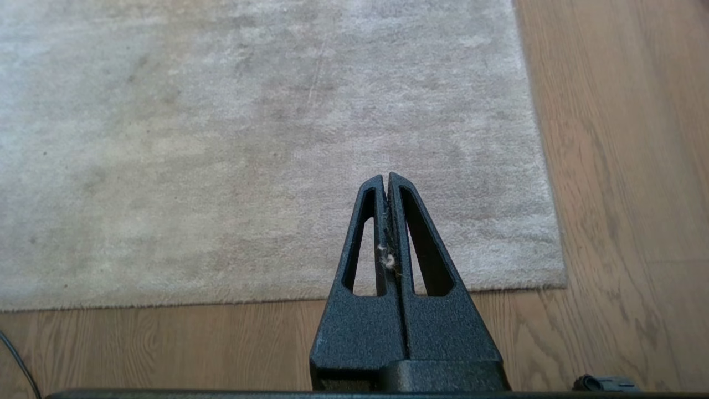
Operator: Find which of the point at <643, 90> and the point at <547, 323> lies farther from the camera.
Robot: Looks like the point at <643, 90>.
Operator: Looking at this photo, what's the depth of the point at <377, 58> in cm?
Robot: It's roughly 79.6 cm from the lens.
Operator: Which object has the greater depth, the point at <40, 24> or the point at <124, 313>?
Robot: The point at <40, 24> is further.
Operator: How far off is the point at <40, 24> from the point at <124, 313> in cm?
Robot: It comes to 77.7 cm.
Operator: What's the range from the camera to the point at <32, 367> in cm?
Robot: About 65.5 cm.
